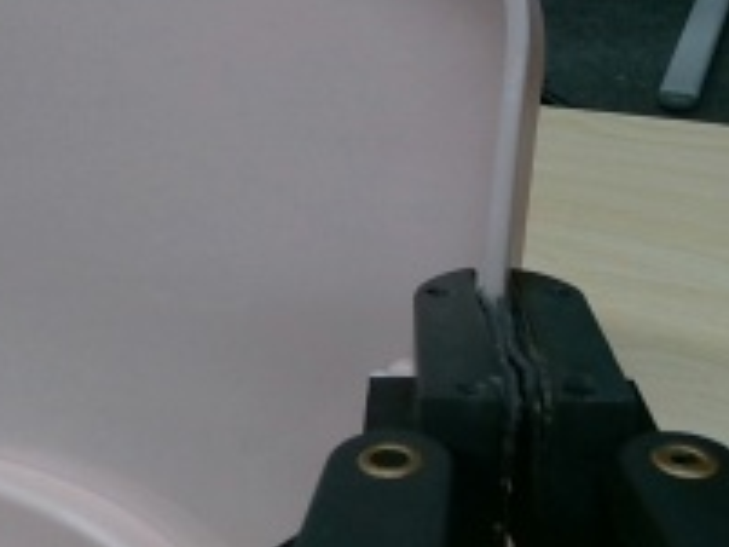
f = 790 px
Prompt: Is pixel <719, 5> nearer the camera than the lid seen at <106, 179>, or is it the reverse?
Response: The lid seen at <106, 179>, it seems.

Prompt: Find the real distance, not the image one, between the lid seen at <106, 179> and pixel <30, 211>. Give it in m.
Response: About 0.025 meters apart.

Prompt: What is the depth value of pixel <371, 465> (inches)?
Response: Looks like 2.8 inches.

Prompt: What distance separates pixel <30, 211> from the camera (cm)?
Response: Somewhere near 19.2 centimeters.

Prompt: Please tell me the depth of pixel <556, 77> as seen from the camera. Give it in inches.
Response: Its depth is about 58.1 inches.

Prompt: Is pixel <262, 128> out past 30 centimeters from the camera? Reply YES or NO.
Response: NO.

